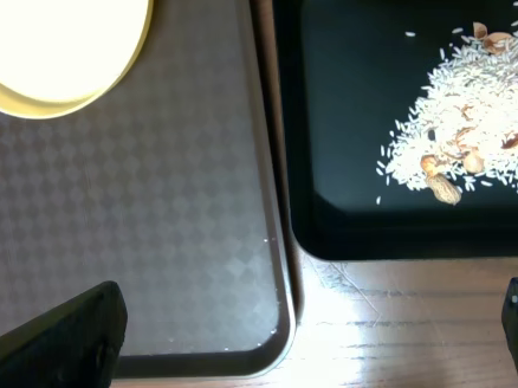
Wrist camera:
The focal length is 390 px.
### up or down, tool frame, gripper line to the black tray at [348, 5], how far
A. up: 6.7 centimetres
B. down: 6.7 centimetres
A

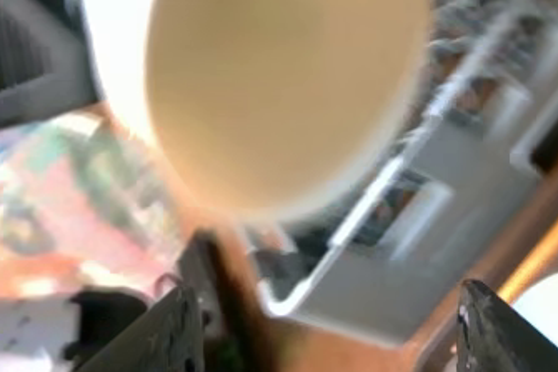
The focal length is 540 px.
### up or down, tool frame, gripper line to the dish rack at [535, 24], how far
up: 0.5 centimetres

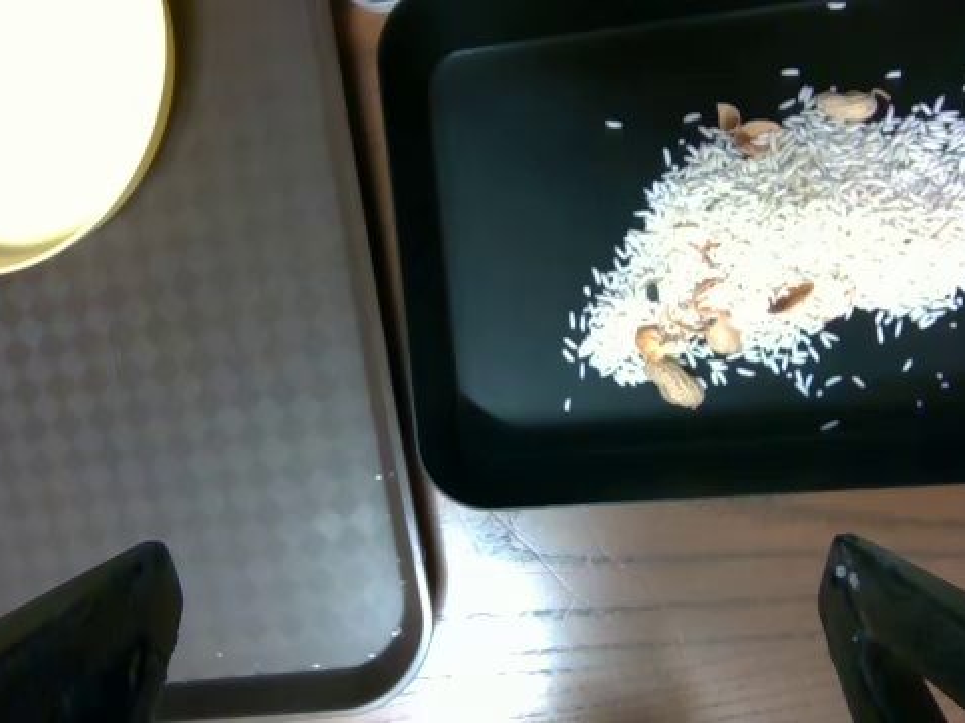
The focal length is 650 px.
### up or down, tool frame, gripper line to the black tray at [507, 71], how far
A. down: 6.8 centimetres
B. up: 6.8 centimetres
B

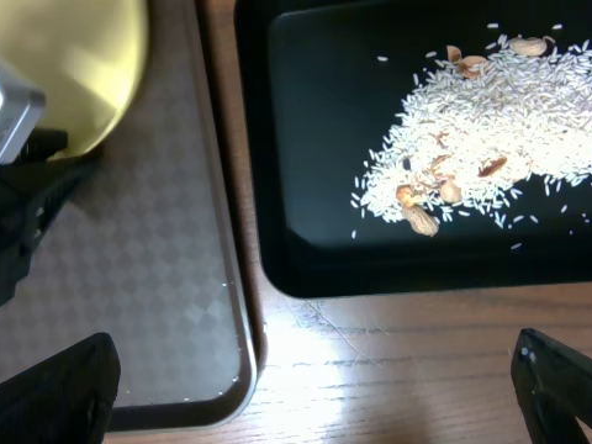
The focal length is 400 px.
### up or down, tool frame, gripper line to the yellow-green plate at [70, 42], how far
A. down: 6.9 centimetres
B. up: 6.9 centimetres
B

